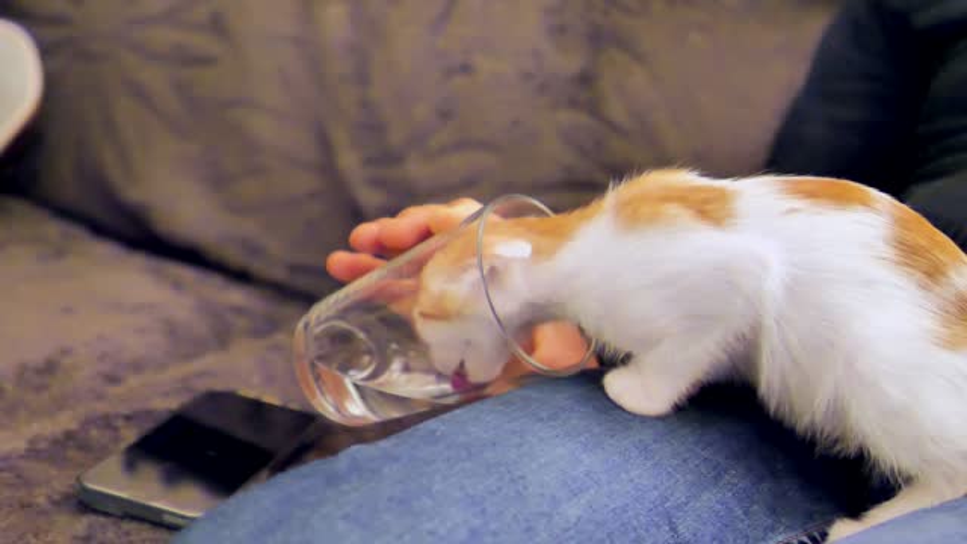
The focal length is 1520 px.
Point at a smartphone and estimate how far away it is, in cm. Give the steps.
Position in the image: (198, 458)
Edges: (83, 500), (319, 416)
Span in the image = sqrt((319 - 83)^2 + (500 - 416)^2) = 251 px
Physical span: about 10.9 cm
Depth = focal length * physical span / span in the image = 1520 * 10.9 / 251 = 66.0 cm
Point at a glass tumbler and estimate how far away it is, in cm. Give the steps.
Position in the image: (429, 325)
Edges: (302, 389), (535, 268)
Span in the image = sqrt((535 - 302)^2 + (389 - 268)^2) = 263 px
Physical span: about 10.9 cm
Depth = focal length * physical span / span in the image = 1520 * 10.9 / 263 = 63.0 cm
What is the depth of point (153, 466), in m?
0.655
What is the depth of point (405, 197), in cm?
80.2
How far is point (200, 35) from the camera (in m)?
0.843
